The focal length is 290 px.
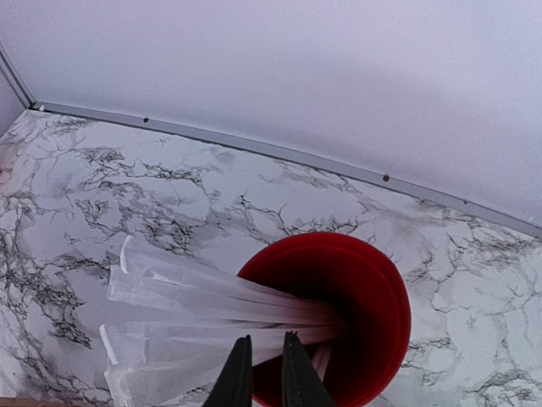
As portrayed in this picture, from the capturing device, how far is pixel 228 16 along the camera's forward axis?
28.1 centimetres

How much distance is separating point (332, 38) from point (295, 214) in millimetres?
205

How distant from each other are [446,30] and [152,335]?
318 mm

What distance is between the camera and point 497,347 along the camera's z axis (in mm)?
237

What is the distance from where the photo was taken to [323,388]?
62 mm

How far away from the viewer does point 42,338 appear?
26.7 centimetres

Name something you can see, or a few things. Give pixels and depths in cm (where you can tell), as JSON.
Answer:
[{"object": "clear-wrapped white utensils", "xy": [185, 297]}, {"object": "red cup", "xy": [351, 297], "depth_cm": 21.6}]

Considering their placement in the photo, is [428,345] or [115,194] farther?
[115,194]

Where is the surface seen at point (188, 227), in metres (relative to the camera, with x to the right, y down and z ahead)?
(-0.092, 0.032, 0.348)

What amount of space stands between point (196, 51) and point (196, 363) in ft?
1.155

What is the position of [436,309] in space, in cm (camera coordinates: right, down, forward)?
(19.4, 12.2, 27.4)

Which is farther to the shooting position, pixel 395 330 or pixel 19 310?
pixel 19 310

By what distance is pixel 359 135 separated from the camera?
35.7cm

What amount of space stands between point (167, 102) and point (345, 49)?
0.292 meters

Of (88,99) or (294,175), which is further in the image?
(88,99)

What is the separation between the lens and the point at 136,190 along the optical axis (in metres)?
0.383

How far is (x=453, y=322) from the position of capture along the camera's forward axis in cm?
26.3

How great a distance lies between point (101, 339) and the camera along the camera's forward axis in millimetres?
272
